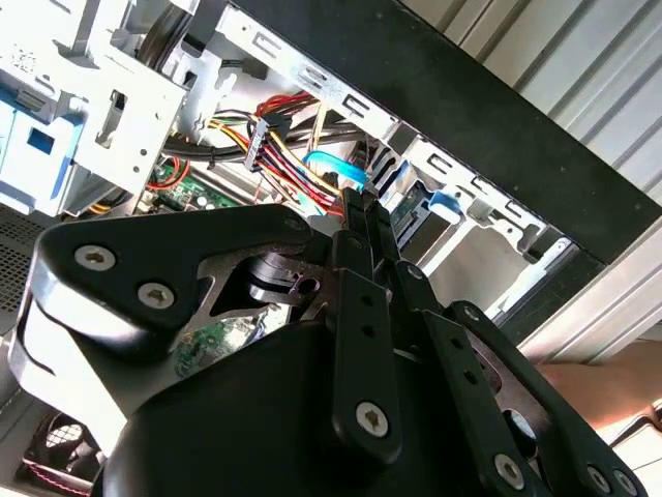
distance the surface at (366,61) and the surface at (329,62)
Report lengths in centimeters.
About 1.5 centimeters
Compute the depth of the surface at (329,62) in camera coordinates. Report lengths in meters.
About 0.164 meters
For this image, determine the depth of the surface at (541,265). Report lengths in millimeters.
About 213 millimeters
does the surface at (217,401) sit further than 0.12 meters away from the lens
No
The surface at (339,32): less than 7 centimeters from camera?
No
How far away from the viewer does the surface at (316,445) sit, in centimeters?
About 6.4 centimeters
